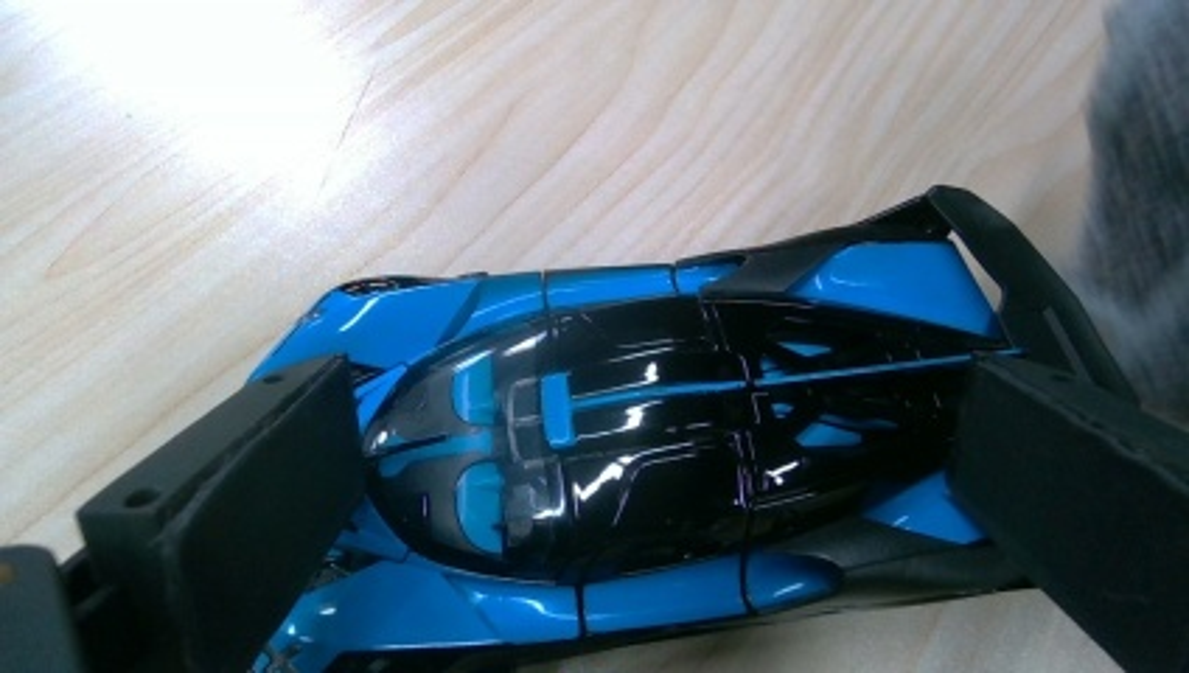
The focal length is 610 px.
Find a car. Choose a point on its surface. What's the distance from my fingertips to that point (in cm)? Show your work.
Where the fingertips would meet: pixel (650, 371), depth ~ 11.2 cm
Car: pixel (657, 430), depth ~ 8.7 cm
Forward = object depth - fingertip depth = 8.7 - 11.2 = -2.5 cm
Right of the fingertips ~ -0.1 cm
Down from the fingertips ~ 0.7 cm
Total distance = sqrt(forward**2 + right**2 + down**2) = sqrt((-2.5)**2 + (-0.1)**2 + 0.7**2) = 2.6 cm
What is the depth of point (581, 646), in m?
0.085
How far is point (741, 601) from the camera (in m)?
0.088
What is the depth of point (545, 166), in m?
0.155
